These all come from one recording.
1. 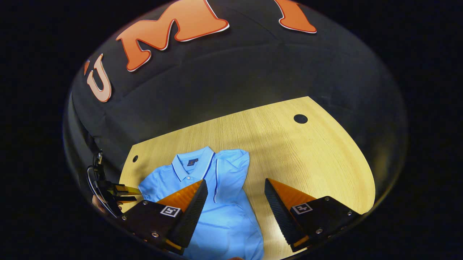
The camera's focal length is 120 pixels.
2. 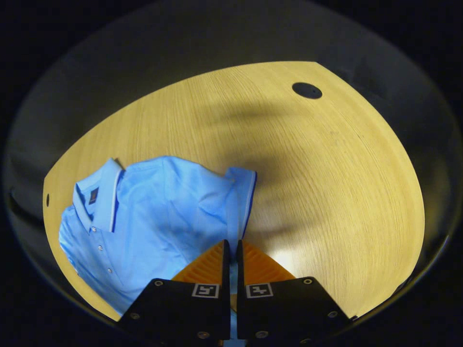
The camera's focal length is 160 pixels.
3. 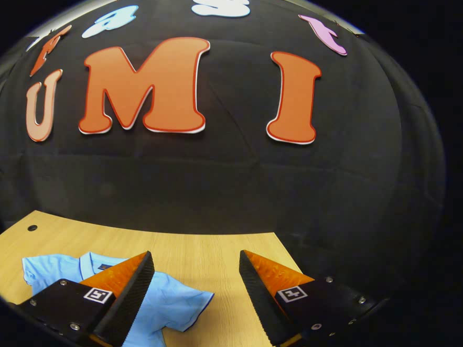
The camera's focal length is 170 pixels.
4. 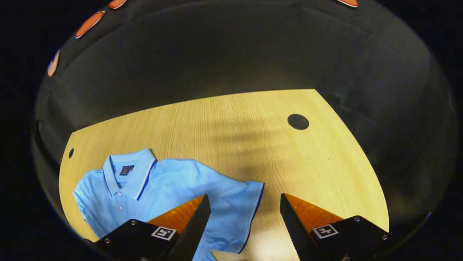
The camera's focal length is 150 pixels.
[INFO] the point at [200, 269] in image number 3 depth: 36 centimeters
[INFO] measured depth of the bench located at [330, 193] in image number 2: 15 centimeters
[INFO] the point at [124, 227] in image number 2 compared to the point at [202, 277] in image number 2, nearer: the point at [202, 277] in image number 2
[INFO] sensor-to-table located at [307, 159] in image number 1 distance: 26 centimeters
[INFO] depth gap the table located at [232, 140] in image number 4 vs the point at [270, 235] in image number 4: 13 centimeters
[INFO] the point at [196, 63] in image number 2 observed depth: 22 centimeters
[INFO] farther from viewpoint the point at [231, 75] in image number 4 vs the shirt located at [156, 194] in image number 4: the point at [231, 75] in image number 4
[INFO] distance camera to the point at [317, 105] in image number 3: 41 centimeters
